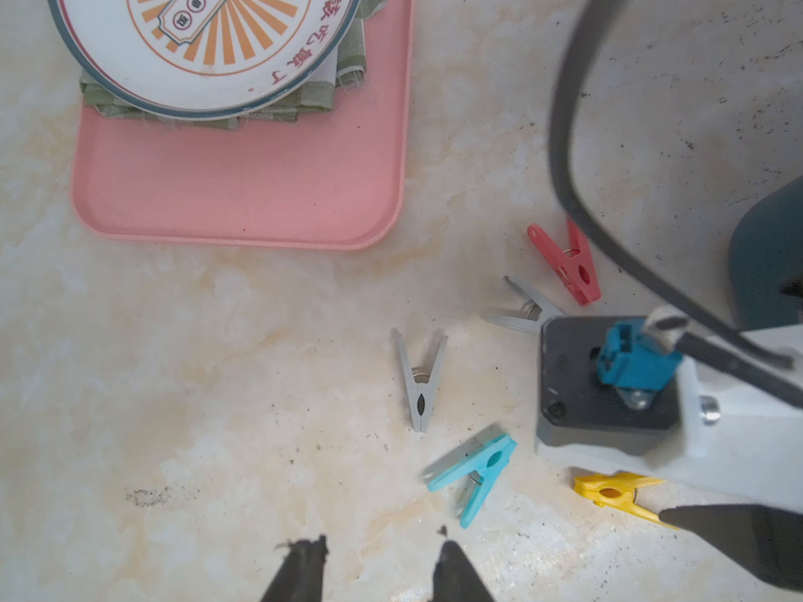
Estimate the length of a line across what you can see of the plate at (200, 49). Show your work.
Physical size ≈ 15.8 cm
Edge pixels: (71, 50), (333, 50)
Apparent size = 333 − 71 = 262 px
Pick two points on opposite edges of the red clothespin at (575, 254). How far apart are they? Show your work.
Physical size ≈ 2.5 cm
Edge pixels: (554, 270), (589, 244)
Apparent size = √((589 − 554)² + (270 − 244)²) = 44 px
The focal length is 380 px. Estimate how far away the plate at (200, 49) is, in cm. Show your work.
Depth = focal length × physical size / apparent size = 380 × 15.8 / 262 = 22.9 cm
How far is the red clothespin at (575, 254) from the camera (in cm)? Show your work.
Depth = focal length × physical size / apparent size = 380 × 2.5 / 44 = 21.6 cm
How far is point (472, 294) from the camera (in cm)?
23.3
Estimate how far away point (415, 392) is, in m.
0.221
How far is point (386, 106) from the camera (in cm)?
24.6
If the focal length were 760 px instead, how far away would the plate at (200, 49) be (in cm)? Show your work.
Depth = focal length × physical size / apparent size = 760 × 15.8 / 262 = 45.8 cm
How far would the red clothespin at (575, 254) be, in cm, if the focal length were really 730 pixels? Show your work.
Depth = focal length × physical size / apparent size = 730 × 2.5 / 44 = 41.5 cm
